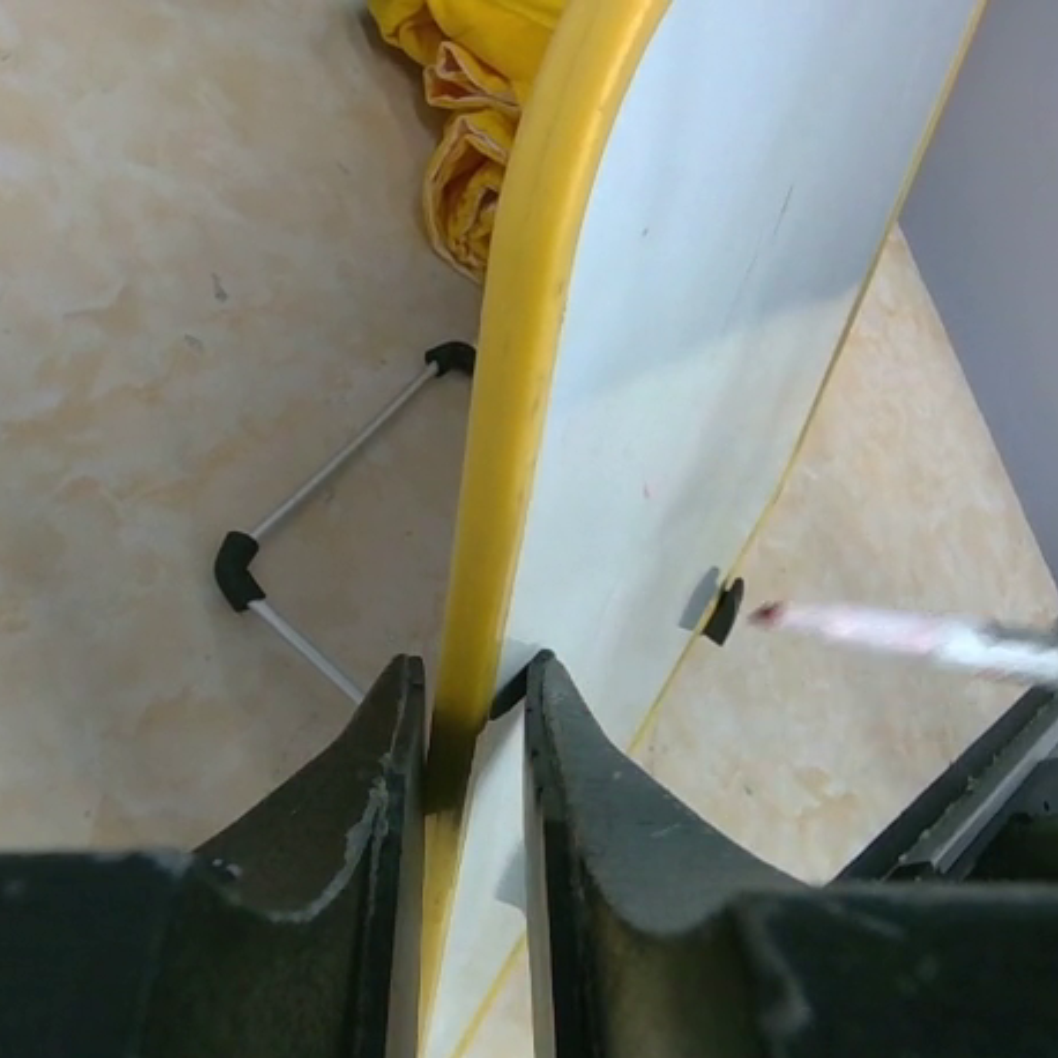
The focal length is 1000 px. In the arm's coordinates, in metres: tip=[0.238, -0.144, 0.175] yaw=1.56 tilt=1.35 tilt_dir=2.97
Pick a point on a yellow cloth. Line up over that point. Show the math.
Yellow cloth: pixel (442, 45)
Spot straight below the gripper: (122, 831)
Error right in the picture ≈ 0.068 m
Error up in the picture ≈ 0.313 m
Picture right, in the arm's axes = (cos(yaw), sin(yaw)) = (cos(1.56), sin(1.56)) = (0.011, 1.000)
Picture up, in the arm's axes = (-sin(yaw), cos(yaw)) = (-1.000, 0.011)
Move = error right × picture right + error up × picture up = 0.068 × (0.011, 1.000) + 0.313 × (-1.000, 0.011) = (-0.312, 0.071) m
Target = tip + move = (0.238, -0.144) + (-0.312, 0.071) = (-0.074, -0.073) m
Distance to move = √((-0.312)² + 0.071²) = 0.320 m
Lined up already (within 0.02 m)? 0.320 ≥ 0.02, so no
